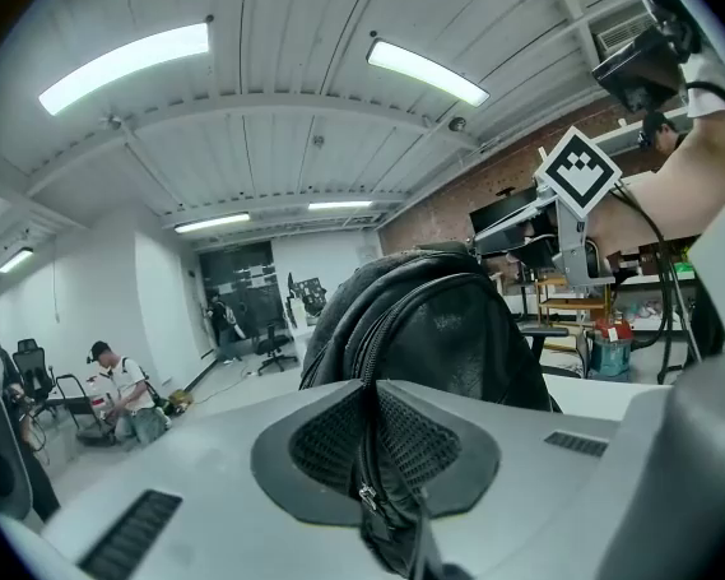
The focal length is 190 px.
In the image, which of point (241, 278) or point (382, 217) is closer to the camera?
point (241, 278)

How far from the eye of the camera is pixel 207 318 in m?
3.574

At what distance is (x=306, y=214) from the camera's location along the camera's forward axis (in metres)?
3.916

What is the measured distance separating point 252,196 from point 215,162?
1071 mm

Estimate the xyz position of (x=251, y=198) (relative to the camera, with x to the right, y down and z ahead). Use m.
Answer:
(-1.895, -1.552, 2.853)

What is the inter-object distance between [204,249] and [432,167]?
16.231 ft

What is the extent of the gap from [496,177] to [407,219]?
2.284 metres

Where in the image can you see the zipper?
(366,496)

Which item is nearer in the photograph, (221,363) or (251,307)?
(221,363)

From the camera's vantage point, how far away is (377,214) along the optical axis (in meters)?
4.642

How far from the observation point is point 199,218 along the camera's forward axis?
98.86 inches

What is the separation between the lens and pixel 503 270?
8.265 feet

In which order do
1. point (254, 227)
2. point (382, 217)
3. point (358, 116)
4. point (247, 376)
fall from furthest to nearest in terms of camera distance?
point (382, 217), point (254, 227), point (247, 376), point (358, 116)

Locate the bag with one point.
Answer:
(437,330)

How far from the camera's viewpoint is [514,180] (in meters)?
2.019

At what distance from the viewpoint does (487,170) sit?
7.627 feet

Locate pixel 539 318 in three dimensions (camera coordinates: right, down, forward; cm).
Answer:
(178.4, 29.2, 151.2)

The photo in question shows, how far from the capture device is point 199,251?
141.81 inches

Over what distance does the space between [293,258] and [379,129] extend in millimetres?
3198
